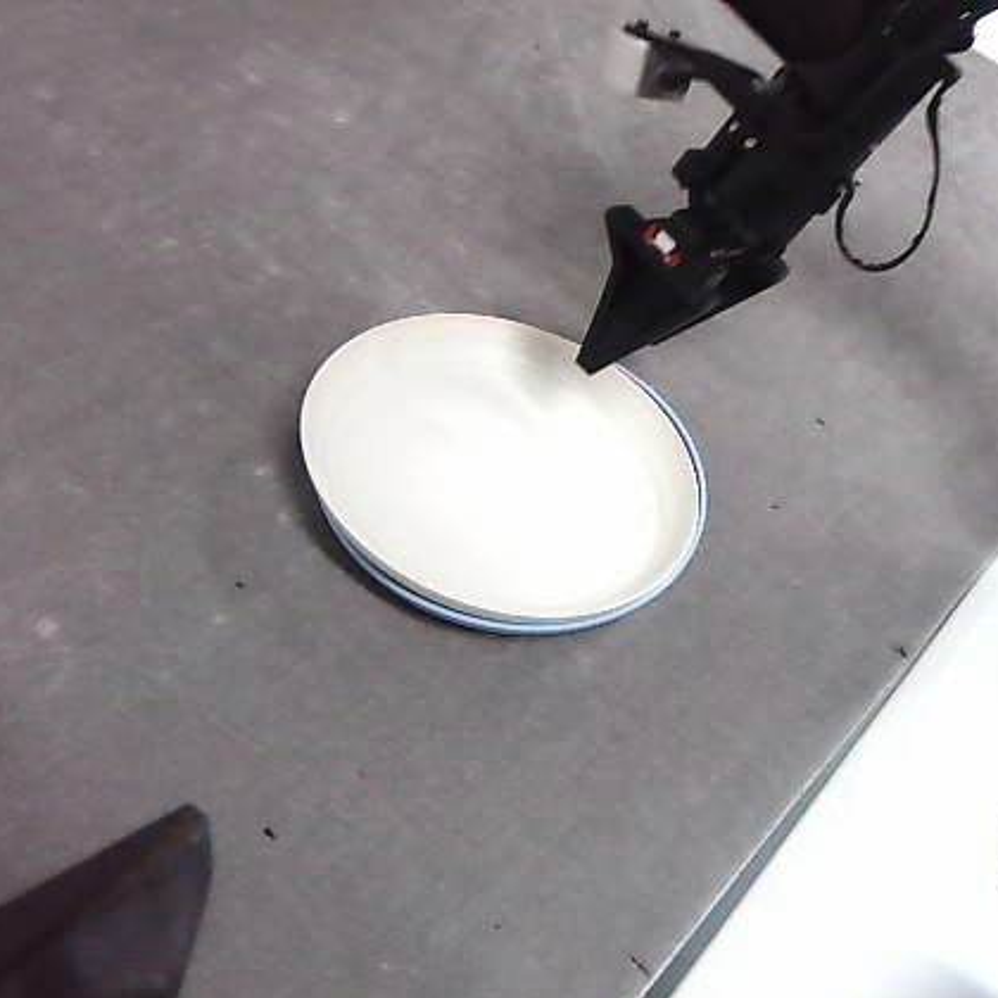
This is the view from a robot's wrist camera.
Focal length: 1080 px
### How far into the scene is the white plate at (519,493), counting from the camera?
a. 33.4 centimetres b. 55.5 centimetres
b.

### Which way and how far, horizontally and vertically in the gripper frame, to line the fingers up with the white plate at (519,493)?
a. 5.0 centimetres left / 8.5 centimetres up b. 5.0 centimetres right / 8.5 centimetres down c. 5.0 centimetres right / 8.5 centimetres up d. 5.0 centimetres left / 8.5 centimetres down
d.

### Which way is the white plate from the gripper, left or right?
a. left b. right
a.

